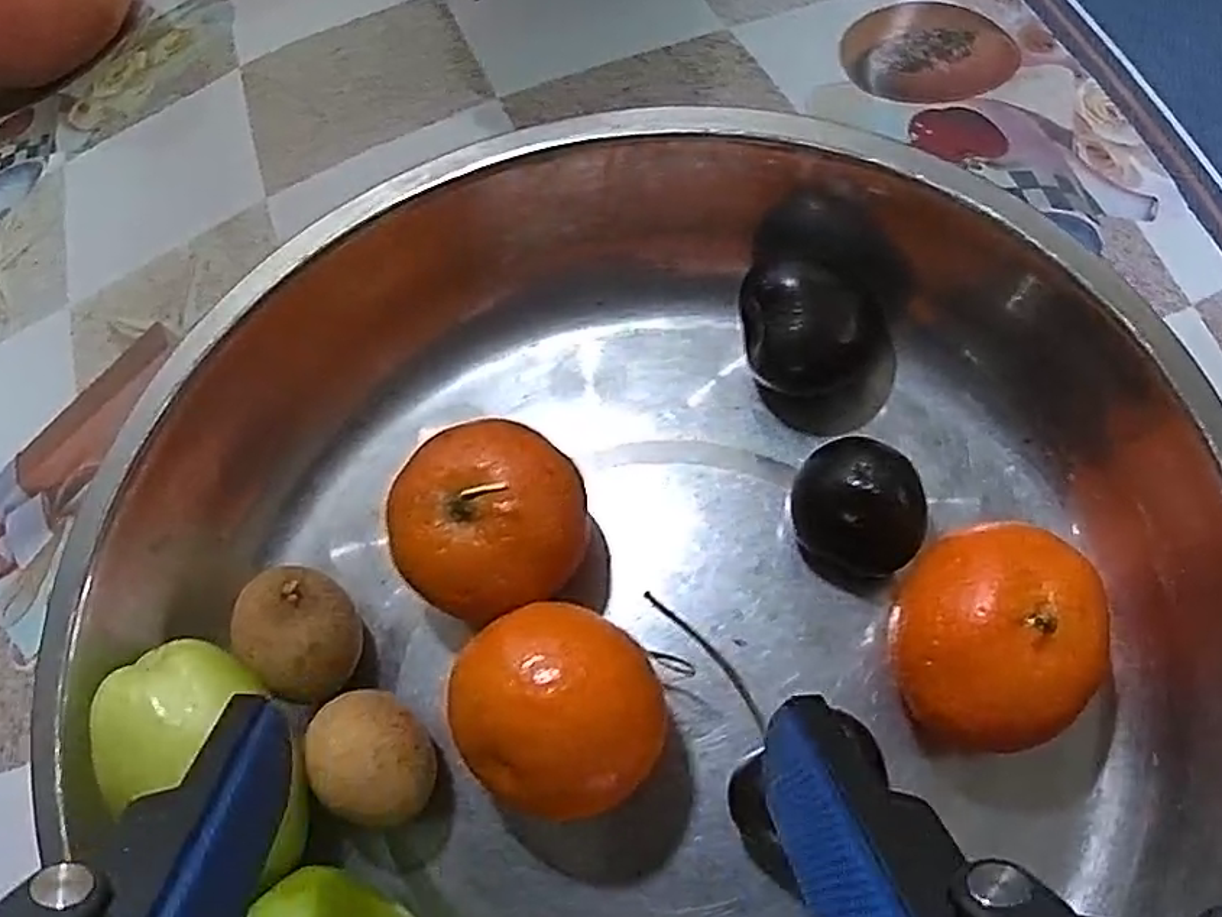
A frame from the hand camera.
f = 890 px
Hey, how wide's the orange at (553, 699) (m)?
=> 0.037 metres.
